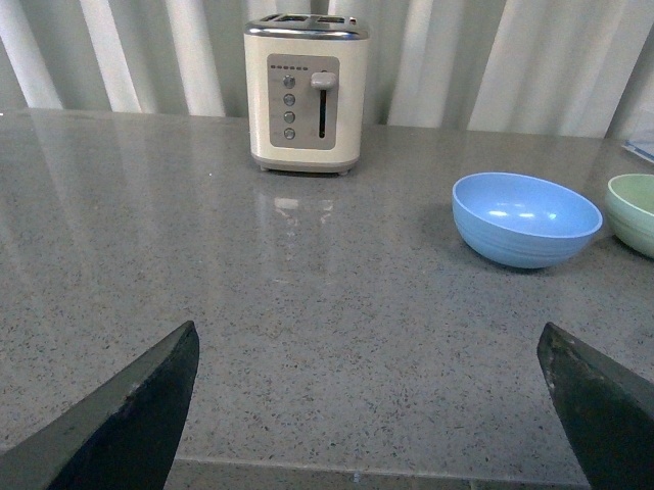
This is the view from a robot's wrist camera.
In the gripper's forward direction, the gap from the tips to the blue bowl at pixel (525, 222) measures 0.312 m.
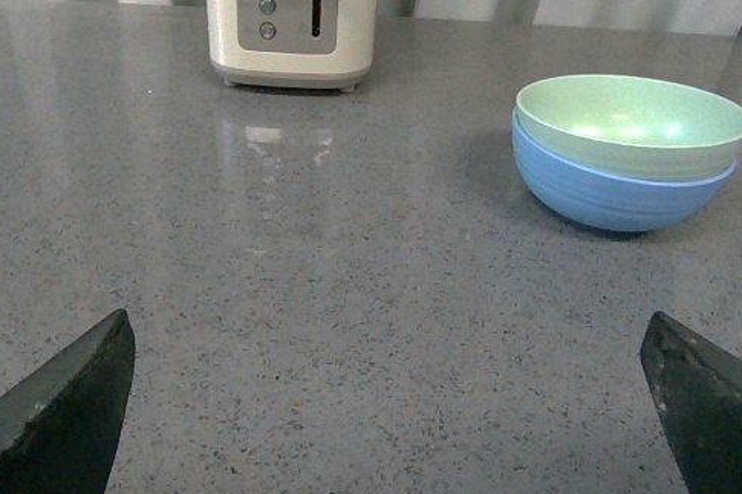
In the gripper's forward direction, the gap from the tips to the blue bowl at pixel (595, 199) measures 0.227 m.
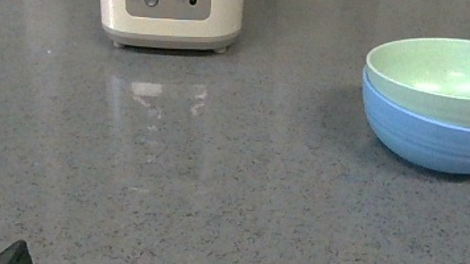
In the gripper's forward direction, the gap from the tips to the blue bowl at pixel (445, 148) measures 0.224 m.
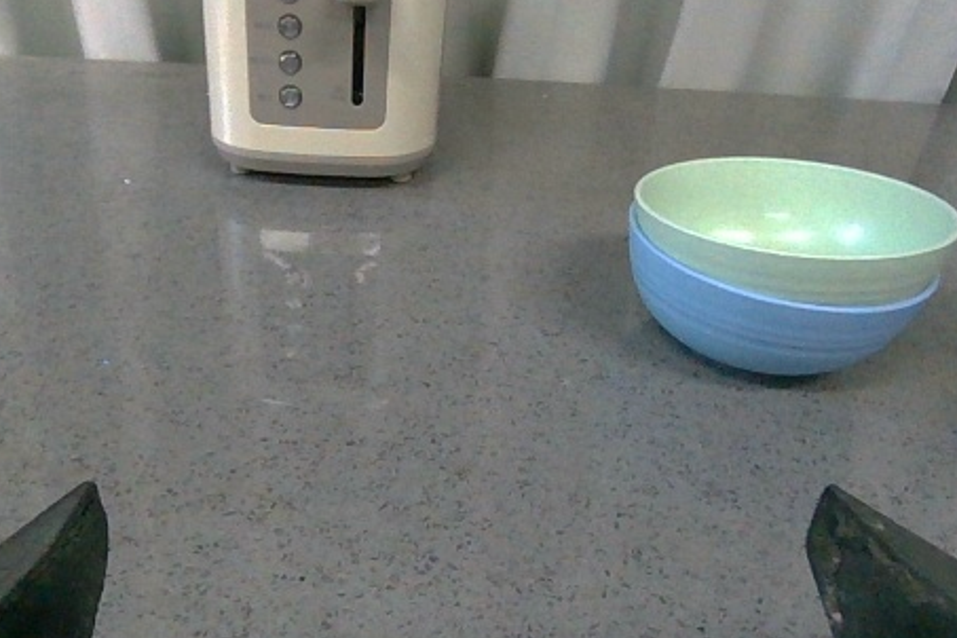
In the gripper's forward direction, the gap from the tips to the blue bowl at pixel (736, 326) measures 0.228 m.
